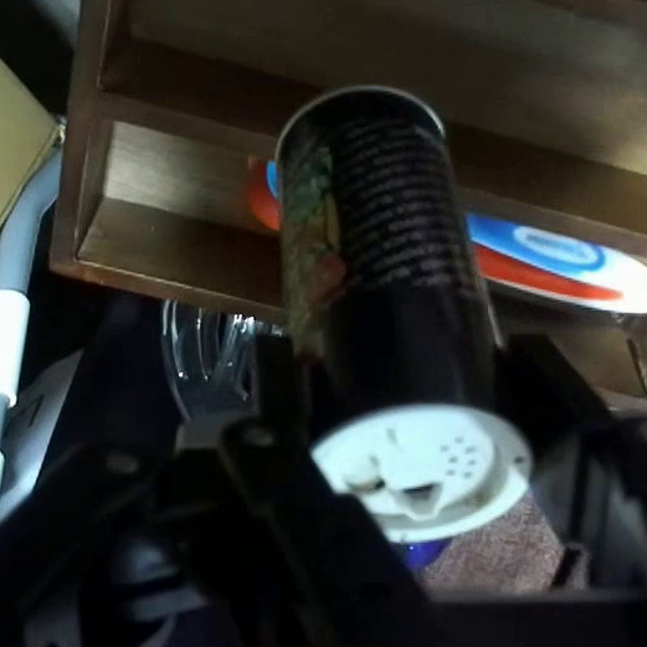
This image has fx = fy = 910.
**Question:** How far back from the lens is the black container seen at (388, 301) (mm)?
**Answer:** 162 mm

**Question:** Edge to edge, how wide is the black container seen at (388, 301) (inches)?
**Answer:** 1.5 in

